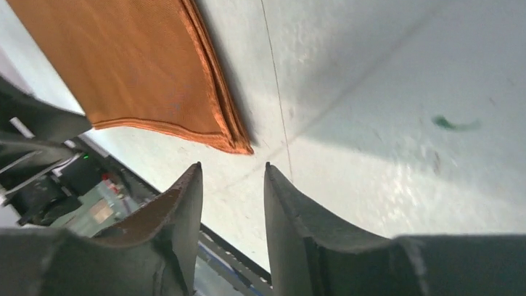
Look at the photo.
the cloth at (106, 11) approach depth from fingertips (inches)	4.3
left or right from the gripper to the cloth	left
